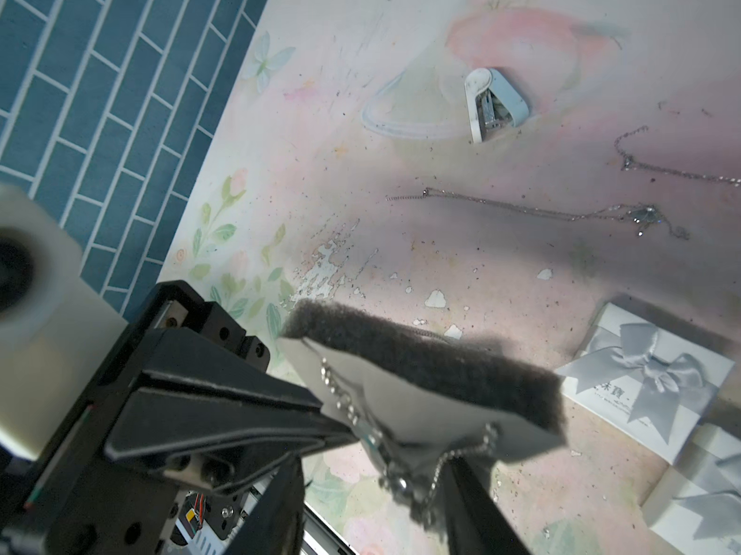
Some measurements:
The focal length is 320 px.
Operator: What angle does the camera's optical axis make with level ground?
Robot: 61 deg
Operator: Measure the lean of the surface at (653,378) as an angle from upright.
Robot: 81 deg
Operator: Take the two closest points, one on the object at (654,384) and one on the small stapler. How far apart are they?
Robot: 178 millimetres
